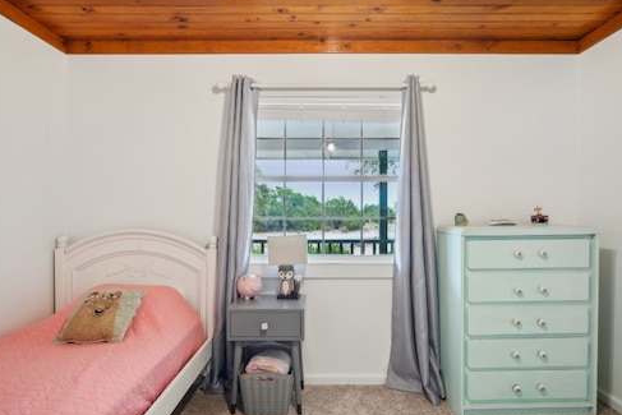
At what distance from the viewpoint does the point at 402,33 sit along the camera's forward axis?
241 centimetres

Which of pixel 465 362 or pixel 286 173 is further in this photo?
pixel 286 173

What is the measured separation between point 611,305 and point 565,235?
0.61 metres

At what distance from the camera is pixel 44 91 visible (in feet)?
7.74

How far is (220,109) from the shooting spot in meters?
2.51

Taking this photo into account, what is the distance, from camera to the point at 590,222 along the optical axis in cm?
229

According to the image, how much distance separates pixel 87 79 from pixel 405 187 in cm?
227

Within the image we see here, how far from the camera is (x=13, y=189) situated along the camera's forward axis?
2.11m

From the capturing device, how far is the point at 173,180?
8.17 ft

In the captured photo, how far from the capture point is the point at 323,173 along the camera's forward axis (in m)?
2.66

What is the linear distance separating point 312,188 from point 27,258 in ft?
6.00

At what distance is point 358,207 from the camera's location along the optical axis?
2.68 meters

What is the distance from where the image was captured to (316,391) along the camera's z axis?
2299 mm

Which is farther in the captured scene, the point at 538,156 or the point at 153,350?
the point at 538,156

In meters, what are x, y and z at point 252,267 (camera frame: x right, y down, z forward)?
(-0.40, 0.41, 2.46)

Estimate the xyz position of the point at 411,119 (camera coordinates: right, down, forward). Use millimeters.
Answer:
(658, -568, 2368)

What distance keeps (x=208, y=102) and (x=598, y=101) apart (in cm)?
252

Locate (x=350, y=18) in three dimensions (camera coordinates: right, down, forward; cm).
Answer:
(24, -113, 223)

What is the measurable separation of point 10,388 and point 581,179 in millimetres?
3211

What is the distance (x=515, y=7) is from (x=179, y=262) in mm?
2520

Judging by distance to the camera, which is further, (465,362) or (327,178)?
(327,178)
